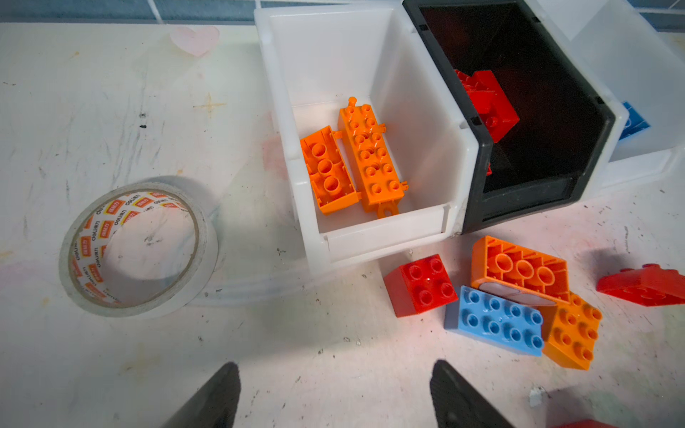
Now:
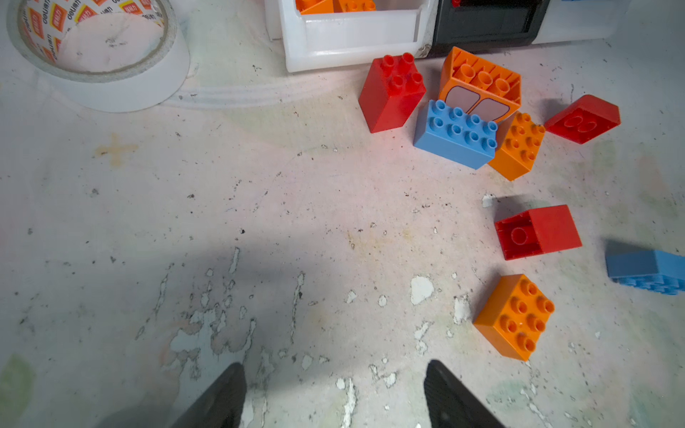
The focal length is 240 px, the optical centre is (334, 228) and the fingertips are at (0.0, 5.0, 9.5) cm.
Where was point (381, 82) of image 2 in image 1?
[407, 293]
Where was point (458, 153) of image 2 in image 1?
[497, 344]
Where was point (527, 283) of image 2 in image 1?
out of view
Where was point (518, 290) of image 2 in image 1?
out of view
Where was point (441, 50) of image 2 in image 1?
[473, 228]
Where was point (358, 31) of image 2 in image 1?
[382, 235]
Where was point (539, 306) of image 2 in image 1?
out of view
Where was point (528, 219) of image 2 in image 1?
out of view
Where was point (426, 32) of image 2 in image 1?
[455, 224]
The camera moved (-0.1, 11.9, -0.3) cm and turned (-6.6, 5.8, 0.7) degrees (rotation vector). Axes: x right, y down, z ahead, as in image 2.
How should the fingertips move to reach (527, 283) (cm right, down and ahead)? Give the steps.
Match in image 1: out of view, so can't triangulate
Depth ≈ 17.3 cm
Right of the camera ≈ 13.9 cm
Down from the camera ≈ 3.6 cm
Offset = (right, down, depth) − fingertips = (13.9, 3.6, 17.3) − (0.0, 5.0, 9.5) = (13.9, -1.4, 7.8) cm
Between the fingers? no
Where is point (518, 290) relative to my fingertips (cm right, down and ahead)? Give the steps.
Match in image 1: out of view, so can't triangulate
Depth ≈ 17.4 cm
Right of the camera ≈ 13.4 cm
Down from the camera ≈ 4.2 cm
Offset = (right, down, depth) − fingertips = (13.4, 4.2, 17.4) − (0.0, 5.0, 9.5) = (13.4, -0.8, 7.9) cm
Between the fingers? no
